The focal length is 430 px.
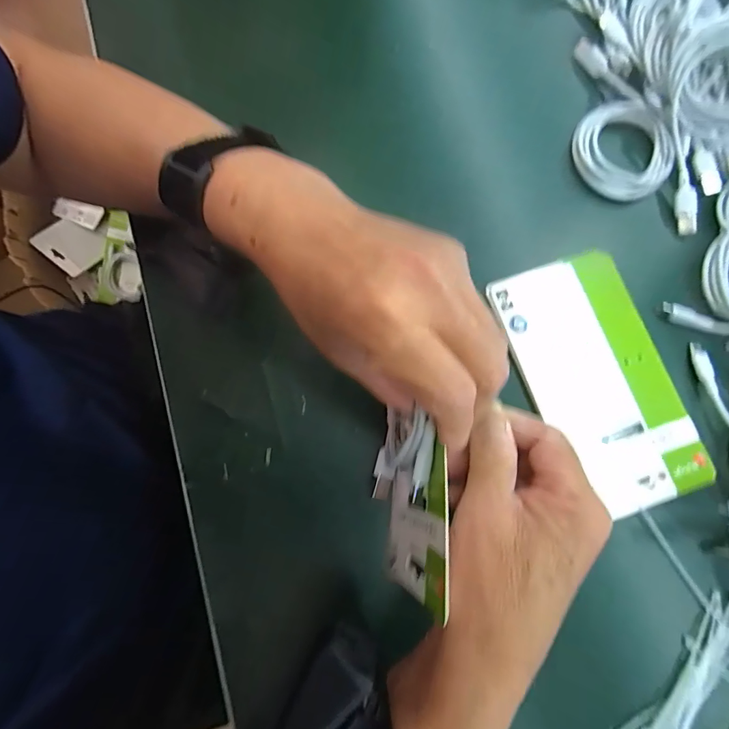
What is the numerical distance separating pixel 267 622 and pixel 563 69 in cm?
55.6

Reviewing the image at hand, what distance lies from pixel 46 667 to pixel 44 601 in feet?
0.156

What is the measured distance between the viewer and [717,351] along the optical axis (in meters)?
0.307

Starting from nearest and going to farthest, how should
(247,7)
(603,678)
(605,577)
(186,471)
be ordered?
(186,471)
(603,678)
(605,577)
(247,7)

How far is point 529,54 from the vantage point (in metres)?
0.449

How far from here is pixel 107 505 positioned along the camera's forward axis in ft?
0.928

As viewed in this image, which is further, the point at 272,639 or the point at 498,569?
the point at 272,639

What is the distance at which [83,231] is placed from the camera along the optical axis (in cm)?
77.3

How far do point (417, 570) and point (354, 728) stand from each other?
0.248 feet

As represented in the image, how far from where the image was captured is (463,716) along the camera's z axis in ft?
0.585

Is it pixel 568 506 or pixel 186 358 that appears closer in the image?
pixel 568 506

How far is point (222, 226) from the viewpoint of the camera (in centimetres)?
22.6

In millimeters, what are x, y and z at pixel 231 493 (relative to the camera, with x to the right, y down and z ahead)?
(-91, 90, 300)

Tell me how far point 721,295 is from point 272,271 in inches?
12.85

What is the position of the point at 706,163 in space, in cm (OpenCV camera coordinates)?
(26.9, -15.7, 32.5)

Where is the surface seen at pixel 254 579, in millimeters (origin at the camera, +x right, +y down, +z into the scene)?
(-71, 141, 282)

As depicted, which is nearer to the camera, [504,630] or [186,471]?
[504,630]

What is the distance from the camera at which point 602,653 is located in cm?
35.8

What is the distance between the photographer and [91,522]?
273 millimetres

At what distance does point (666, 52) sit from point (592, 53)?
0.183 ft

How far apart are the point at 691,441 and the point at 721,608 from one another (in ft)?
0.345

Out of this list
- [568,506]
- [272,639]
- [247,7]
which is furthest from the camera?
[247,7]

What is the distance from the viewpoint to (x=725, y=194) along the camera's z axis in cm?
32.2
